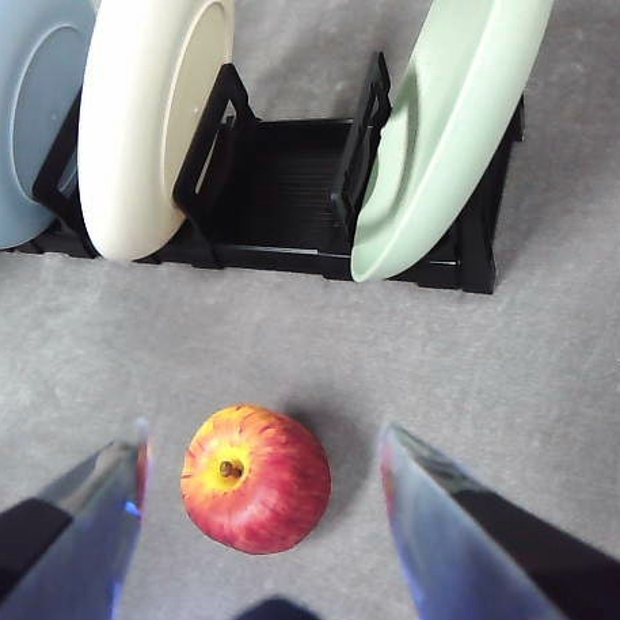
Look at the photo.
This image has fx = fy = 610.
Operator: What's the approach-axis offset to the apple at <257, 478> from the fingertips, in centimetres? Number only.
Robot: 11.6
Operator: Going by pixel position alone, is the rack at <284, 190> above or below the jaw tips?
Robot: above
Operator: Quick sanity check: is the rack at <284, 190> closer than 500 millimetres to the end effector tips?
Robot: yes
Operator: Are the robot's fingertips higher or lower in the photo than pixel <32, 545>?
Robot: higher
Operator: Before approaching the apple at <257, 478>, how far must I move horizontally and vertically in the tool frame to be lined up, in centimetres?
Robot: 0.4 to the left; 9.2 down
